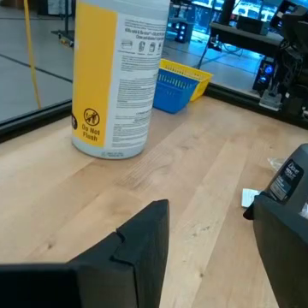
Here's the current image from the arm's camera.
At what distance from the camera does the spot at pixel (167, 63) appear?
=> 0.761 m
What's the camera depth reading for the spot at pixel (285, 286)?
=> 0.075 m
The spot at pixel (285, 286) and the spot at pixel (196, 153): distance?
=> 0.384 m
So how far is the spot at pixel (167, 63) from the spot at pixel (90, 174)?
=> 0.496 m
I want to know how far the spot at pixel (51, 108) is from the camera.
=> 0.474 m
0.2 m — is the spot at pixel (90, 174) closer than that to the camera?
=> no
